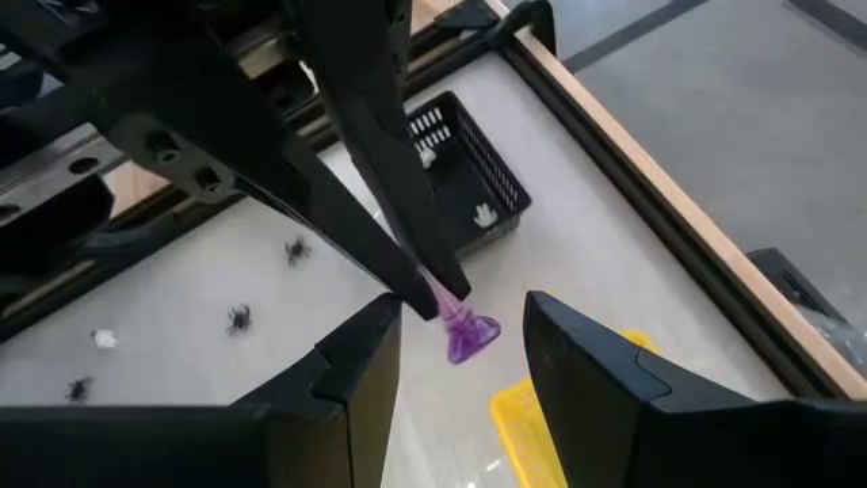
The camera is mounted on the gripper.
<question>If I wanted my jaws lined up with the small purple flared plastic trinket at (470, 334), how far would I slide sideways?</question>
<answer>left: 0.2 cm</answer>
